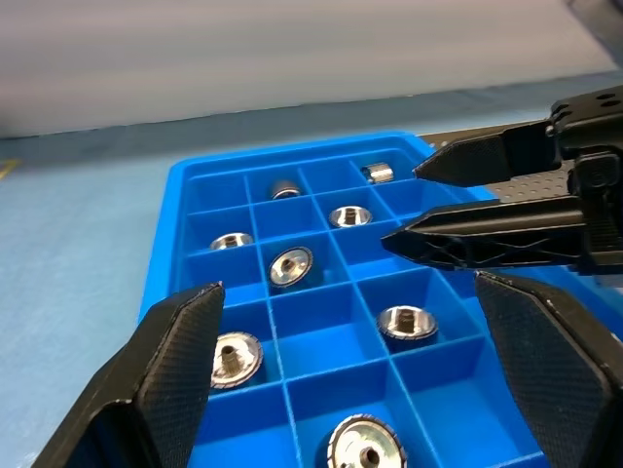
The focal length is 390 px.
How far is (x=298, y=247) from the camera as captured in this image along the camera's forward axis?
0.870 feet

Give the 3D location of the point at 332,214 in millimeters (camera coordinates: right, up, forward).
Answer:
(17, 17, 309)

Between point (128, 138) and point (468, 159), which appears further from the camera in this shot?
point (128, 138)

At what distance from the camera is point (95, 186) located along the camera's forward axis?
42.6cm

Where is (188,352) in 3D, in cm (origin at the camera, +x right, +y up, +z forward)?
(-2.5, -2.4, 7.8)

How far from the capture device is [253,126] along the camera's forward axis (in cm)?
55.5

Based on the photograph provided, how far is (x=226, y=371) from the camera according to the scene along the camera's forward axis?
0.640ft

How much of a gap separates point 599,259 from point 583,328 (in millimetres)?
79

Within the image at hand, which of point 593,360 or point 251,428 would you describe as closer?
point 593,360

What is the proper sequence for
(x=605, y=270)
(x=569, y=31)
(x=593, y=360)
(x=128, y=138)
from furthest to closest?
(x=569, y=31)
(x=128, y=138)
(x=605, y=270)
(x=593, y=360)

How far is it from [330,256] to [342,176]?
0.390ft

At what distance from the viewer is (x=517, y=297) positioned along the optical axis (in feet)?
0.276

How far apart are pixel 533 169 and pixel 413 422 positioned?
13.6 cm

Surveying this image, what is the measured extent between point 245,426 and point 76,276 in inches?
8.06

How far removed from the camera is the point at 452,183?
0.714 feet

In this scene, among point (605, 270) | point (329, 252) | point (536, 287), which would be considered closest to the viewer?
point (536, 287)

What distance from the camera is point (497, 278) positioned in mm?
96

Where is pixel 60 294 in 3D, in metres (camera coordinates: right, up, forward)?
(-0.189, -0.044, 0.287)

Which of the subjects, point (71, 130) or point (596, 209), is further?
point (71, 130)

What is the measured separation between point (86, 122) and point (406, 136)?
484 mm

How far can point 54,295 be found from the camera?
0.286m

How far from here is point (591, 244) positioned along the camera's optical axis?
132 millimetres
